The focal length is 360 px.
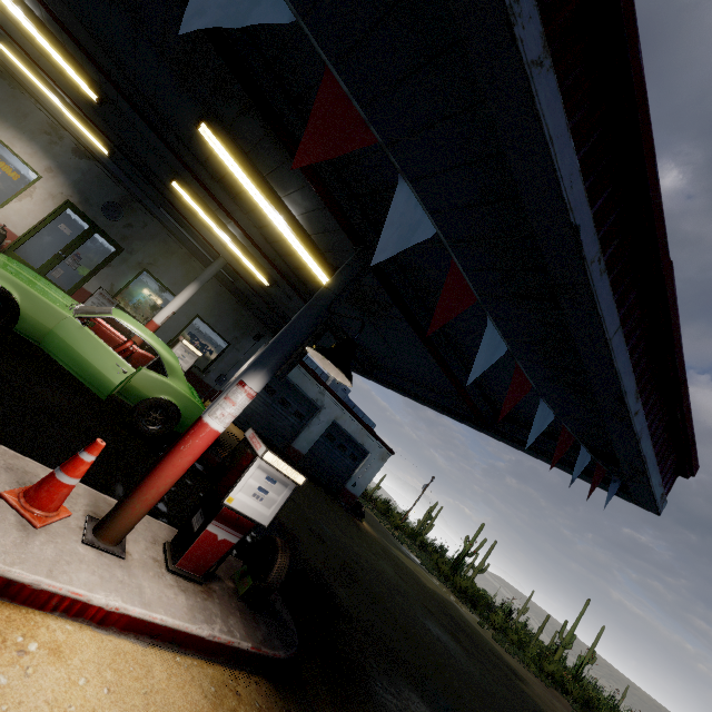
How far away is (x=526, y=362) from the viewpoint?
13.3ft

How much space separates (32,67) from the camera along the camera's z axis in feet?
28.3

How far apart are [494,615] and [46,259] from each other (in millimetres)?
41078

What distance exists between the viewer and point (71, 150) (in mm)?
10781

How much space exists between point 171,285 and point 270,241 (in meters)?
7.90

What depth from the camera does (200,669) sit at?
3160mm

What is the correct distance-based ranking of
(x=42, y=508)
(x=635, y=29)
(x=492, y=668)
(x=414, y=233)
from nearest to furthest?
(x=414, y=233) → (x=635, y=29) → (x=42, y=508) → (x=492, y=668)

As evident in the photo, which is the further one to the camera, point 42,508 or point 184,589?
point 184,589

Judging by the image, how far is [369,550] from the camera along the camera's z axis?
50.5 ft

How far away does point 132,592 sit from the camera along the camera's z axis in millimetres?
3023

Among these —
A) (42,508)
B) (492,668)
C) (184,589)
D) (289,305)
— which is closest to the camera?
(42,508)

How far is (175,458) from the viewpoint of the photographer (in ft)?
11.2

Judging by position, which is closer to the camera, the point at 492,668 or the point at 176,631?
the point at 176,631

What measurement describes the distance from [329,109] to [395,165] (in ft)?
1.17

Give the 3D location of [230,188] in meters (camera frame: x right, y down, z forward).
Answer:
(-2.13, -2.85, 6.07)

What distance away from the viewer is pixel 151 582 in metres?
3.29

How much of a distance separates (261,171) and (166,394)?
4.56 meters

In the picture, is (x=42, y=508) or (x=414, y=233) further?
(x=42, y=508)

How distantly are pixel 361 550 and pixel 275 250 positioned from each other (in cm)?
1151

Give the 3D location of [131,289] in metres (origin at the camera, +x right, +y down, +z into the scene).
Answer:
(-7.77, -2.30, 12.34)

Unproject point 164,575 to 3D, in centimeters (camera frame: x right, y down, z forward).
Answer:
(-189, 216, 350)

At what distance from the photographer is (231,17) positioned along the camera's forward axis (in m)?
1.20

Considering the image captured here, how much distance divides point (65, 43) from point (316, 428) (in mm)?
15658
